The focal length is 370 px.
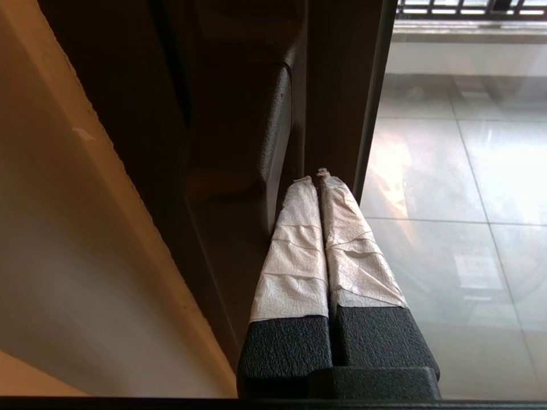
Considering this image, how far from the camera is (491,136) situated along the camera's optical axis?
164.6cm

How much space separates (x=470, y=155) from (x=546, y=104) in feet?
1.821

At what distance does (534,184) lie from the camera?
1.484 metres

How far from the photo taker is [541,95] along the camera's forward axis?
5.803 ft

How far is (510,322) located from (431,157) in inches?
29.20

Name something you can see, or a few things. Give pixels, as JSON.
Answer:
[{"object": "dark bar handle", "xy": [271, 143]}]

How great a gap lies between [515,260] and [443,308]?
351 mm

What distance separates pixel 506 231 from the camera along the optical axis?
1355mm

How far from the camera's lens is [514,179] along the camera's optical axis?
4.908 feet

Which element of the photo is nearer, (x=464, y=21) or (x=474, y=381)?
(x=474, y=381)

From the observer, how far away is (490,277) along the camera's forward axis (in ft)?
4.082

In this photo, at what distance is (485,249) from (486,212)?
0.180 m

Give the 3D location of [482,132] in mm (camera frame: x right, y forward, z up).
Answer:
(957, 1663, 330)

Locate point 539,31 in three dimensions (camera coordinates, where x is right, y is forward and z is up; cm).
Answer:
(123.7, 168.4, 80.8)

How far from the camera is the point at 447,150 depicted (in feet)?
5.299

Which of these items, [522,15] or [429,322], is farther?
[522,15]

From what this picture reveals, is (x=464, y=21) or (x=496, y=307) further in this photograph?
(x=464, y=21)

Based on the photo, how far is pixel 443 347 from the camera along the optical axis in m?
1.109
